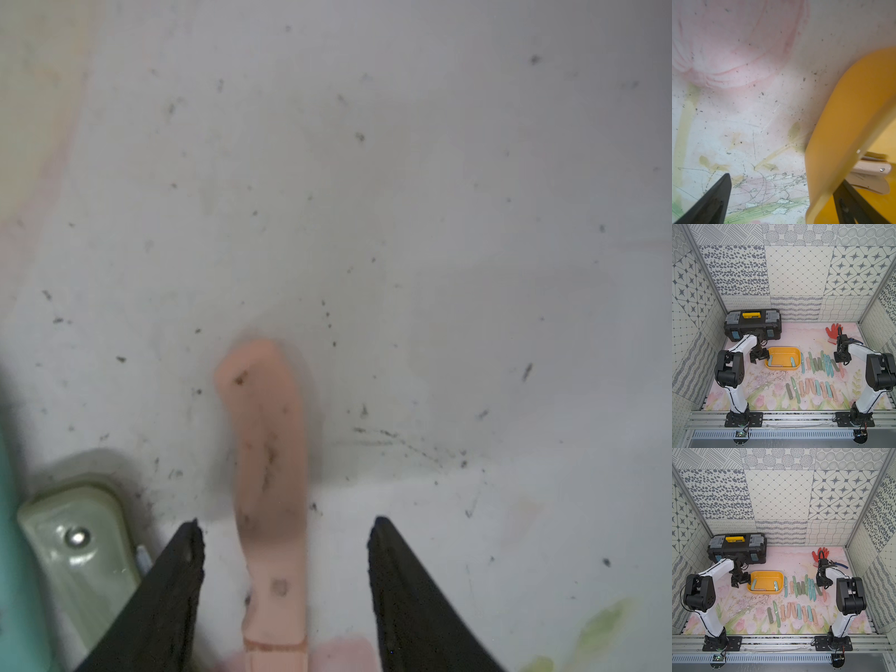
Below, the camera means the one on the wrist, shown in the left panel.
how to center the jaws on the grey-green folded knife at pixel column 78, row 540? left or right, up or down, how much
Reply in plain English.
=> Needs 1.9 inches to the left and 0.2 inches up to point at the grey-green folded knife at pixel column 78, row 540.
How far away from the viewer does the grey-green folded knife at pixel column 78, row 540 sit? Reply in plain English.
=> Depth: 3.5 inches.
